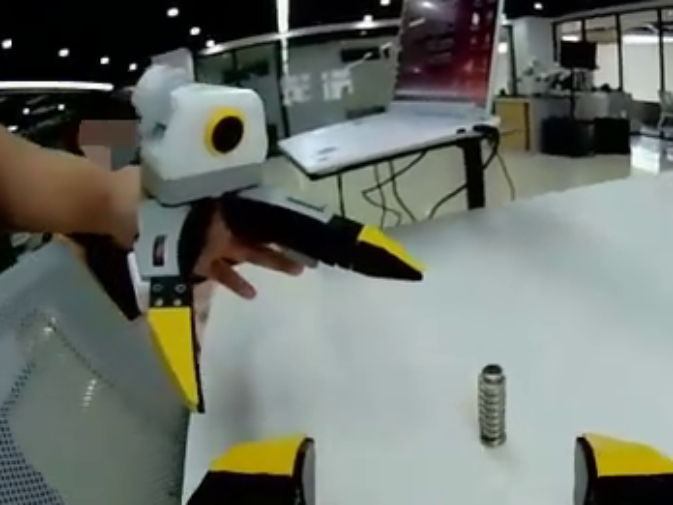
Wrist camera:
In camera coordinates, point (x=463, y=444) has a depth of twenty-three centimetres.
From where the picture was taken, point (x=263, y=358) is about thirty-seven centimetres away.
Seen from the camera, point (x=381, y=10) lies at a depth of five hundred twenty-three centimetres.
